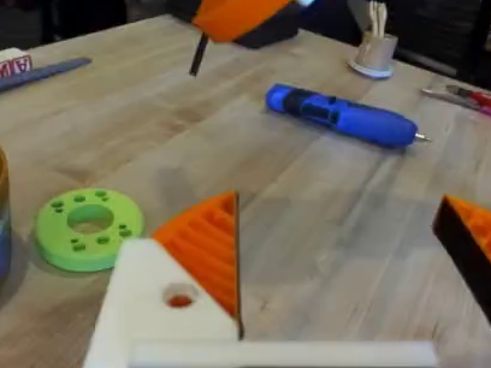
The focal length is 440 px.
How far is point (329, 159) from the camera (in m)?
0.547
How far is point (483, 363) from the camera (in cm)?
33.8
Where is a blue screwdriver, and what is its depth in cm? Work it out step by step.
Pixel: (364, 122)
Opposite edges: (342, 133), (352, 102)
Span in pixels = √((352 − 342)² + (133 − 102)²) = 33 px
Physical span ≈ 4.3 cm
Distance from the camera = focal length × physical span / span in pixels = 440 × 4.3 / 33 = 57.3 cm
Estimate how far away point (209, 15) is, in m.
0.219
